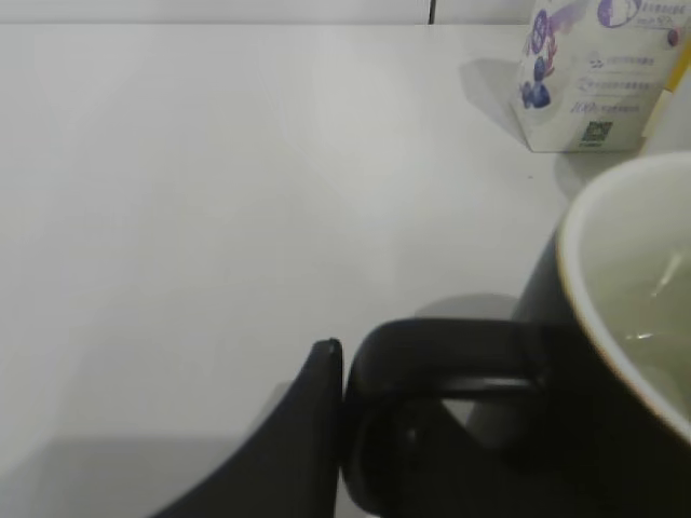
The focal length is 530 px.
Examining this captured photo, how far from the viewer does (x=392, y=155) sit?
255mm

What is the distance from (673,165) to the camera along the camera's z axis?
10.6cm

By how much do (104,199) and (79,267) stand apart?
0.133 ft

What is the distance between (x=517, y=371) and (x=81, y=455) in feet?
0.40

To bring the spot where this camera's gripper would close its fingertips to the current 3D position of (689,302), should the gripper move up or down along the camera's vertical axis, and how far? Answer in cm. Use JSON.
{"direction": "up", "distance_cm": 2.1}

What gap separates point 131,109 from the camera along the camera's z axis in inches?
11.07

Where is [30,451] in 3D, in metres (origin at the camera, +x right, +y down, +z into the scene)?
(-0.086, 0.058, 0.147)

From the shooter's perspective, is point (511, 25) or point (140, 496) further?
point (511, 25)

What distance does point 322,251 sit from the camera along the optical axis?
206 mm

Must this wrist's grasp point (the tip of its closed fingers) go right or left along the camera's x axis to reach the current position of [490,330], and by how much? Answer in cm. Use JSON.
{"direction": "right", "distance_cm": 2.2}

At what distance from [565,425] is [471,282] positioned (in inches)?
4.52

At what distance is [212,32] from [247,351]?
25.8 centimetres

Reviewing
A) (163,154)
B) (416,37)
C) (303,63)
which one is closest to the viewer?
(163,154)

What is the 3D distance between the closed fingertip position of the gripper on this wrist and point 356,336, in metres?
0.06

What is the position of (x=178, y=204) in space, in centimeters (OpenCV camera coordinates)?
(-7.1, -1.5, 22.5)

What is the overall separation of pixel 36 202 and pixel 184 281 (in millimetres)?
83

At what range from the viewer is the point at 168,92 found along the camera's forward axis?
296mm

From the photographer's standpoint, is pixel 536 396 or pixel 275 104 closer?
pixel 536 396

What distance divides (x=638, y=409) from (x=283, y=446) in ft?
0.16

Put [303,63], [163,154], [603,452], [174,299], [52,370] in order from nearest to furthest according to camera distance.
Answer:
[603,452], [52,370], [174,299], [163,154], [303,63]

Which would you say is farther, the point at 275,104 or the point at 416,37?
the point at 416,37

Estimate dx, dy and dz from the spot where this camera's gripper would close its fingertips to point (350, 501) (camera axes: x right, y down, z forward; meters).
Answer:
(-0.002, 0.032, 0.019)

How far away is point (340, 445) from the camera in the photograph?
0.319 feet

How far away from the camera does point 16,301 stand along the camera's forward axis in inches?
7.28

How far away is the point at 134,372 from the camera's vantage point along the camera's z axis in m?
0.17

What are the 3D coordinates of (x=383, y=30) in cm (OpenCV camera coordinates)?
(2.6, -14.4, 36.4)

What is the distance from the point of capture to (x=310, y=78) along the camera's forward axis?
0.31 m
